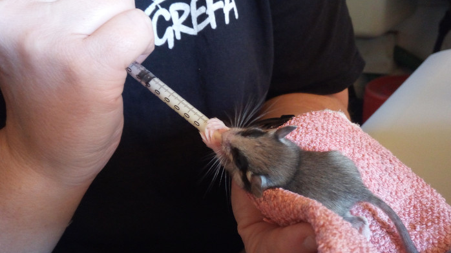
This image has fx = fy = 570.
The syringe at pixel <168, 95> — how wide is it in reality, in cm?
0.8cm

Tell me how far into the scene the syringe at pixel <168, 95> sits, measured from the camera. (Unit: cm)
30.3cm

